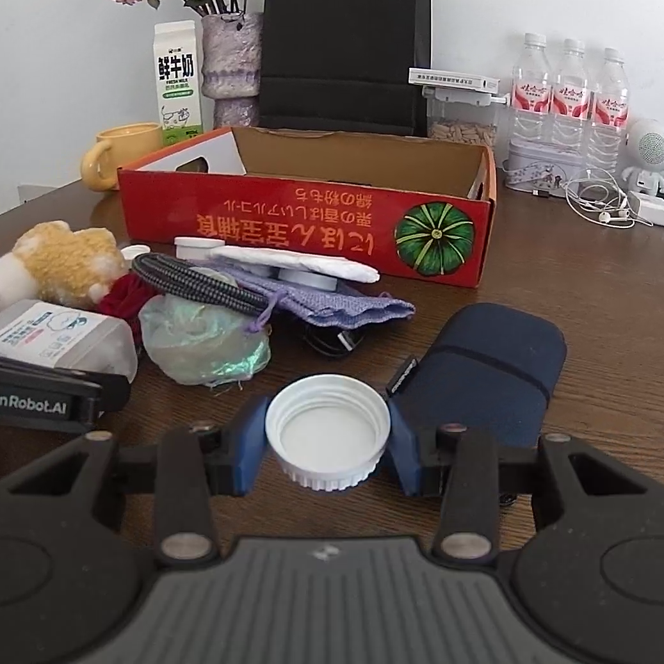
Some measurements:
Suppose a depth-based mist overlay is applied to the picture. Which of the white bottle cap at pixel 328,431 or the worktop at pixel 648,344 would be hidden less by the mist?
the white bottle cap
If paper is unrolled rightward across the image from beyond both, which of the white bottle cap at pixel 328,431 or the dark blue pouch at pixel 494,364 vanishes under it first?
the white bottle cap
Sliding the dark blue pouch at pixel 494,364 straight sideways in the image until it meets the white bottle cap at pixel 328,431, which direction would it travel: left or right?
left
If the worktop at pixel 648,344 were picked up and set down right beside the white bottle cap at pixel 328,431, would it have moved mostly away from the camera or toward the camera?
toward the camera
